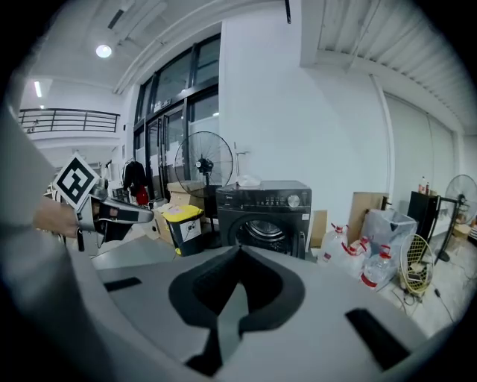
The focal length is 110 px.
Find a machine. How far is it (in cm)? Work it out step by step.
Position in the image: (264, 213)
Endpoints: (217, 214), (310, 220)
Size in pixels = sqrt((310 - 217)^2 + (220 - 214)^2) = 93 px
Real size: about 59.5 cm
Depth = focal length * real size / size in pixels = 110 * 59.5 / 93 = 70.4 cm
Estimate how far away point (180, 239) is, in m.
1.09
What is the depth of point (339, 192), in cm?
109.7
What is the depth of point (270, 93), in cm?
115.2
